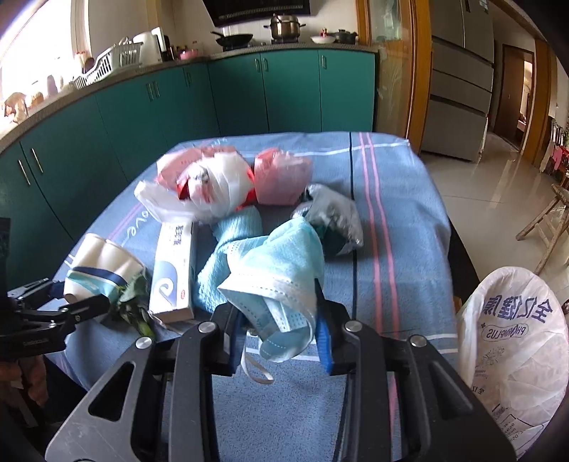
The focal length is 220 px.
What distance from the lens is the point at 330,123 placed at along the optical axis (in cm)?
157.5

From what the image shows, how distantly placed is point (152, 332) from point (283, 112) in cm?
173.2

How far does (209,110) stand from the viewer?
4.784ft

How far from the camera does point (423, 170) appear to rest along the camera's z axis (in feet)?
0.853

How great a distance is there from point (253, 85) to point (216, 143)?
4.317ft

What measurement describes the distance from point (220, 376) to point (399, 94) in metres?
1.445

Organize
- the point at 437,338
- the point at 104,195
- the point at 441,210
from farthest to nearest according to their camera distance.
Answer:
the point at 104,195 → the point at 441,210 → the point at 437,338

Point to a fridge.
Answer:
(459, 78)

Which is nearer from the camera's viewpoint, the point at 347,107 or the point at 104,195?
the point at 104,195

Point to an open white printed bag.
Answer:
[512,341]

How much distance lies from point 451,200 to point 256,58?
5.354ft

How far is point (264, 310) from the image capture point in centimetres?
9.6

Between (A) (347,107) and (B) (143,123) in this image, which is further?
(A) (347,107)

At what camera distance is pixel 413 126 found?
3.449ft

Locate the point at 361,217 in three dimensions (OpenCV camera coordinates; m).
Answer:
(0.092, -0.014, 0.239)

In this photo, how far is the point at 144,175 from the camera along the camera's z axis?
1.291ft

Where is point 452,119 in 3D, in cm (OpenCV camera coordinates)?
(132.2, -86.2, 114.3)

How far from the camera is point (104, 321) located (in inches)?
6.28

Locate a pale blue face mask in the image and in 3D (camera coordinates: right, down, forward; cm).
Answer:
[281,284], at (0.0, 2.4, 9.3)

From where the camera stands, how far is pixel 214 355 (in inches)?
2.64
